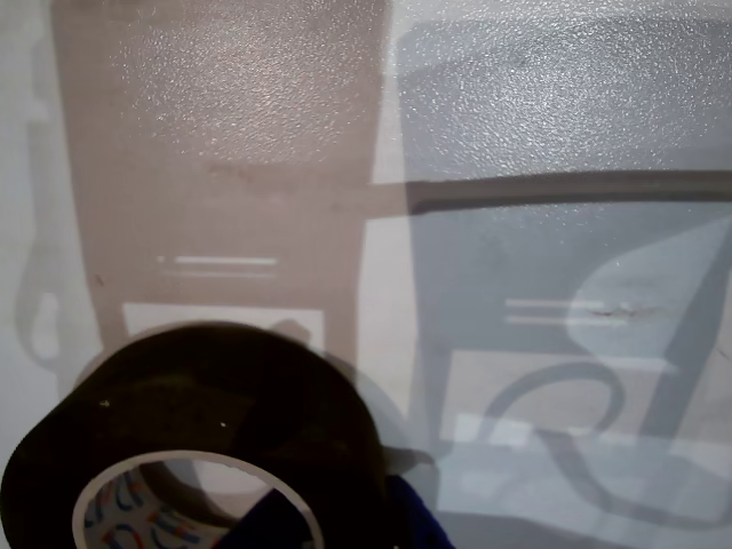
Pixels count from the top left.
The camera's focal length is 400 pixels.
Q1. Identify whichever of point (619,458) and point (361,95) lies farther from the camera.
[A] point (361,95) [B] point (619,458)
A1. B

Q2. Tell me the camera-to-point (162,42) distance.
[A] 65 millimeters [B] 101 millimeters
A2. A

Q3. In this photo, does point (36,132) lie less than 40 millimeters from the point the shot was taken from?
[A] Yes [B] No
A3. B

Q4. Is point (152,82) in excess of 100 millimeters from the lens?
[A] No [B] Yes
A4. A

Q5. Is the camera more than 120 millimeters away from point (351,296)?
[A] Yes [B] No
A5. B

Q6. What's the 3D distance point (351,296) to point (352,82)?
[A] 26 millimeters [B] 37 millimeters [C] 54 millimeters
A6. B

